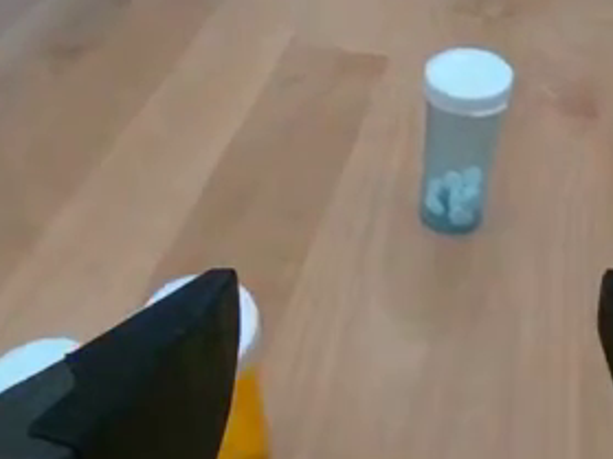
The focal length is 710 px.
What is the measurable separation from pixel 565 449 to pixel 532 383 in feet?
0.068

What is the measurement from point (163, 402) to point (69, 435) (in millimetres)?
17

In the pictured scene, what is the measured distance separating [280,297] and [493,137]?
0.085 m

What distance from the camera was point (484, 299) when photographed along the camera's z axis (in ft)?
0.747

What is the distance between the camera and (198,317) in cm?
9.0

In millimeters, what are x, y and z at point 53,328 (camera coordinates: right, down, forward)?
(-79, 31, 230)

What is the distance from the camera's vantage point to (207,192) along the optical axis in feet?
0.879

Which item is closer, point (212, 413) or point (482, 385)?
point (212, 413)

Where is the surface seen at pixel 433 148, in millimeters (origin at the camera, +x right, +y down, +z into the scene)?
(41, -26, 223)

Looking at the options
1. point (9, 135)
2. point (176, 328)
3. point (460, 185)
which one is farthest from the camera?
point (9, 135)

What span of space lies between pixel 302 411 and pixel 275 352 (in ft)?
0.070

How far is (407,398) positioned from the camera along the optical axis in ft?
0.676

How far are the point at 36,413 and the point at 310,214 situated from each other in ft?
0.635

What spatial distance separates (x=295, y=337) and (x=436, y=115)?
0.264ft

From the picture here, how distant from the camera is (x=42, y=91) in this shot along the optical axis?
1.036 feet

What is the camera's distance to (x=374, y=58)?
32.1 centimetres

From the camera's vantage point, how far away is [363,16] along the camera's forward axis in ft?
1.131

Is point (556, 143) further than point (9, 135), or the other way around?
point (9, 135)

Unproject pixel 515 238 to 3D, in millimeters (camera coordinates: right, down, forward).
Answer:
(73, 3, 244)

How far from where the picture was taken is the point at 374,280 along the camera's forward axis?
0.235m

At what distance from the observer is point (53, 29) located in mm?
352

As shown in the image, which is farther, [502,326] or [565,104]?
[565,104]

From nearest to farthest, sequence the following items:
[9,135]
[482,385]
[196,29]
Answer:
1. [482,385]
2. [9,135]
3. [196,29]
